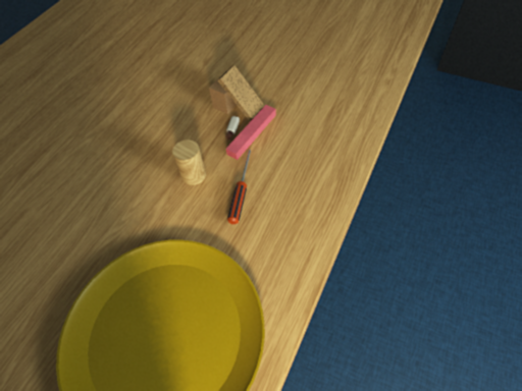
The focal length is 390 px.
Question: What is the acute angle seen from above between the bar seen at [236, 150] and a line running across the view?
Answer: About 56 degrees.

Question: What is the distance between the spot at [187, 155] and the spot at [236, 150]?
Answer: About 0.100 m.

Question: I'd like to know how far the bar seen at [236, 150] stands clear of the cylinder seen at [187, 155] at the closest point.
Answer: About 0.049 m.

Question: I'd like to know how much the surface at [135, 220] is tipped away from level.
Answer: About 0 degrees.

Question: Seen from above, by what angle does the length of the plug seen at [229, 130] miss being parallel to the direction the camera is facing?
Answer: About 18 degrees.

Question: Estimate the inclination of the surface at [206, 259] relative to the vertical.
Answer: About 65 degrees.

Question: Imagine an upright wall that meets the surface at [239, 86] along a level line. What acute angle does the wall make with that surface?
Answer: About 42 degrees.

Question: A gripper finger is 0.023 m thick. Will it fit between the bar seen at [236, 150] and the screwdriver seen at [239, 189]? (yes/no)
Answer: No.

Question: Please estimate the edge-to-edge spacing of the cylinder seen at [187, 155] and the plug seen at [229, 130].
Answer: About 0.073 m.

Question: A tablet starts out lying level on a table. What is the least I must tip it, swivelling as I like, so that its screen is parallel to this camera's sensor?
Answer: About 34 degrees.

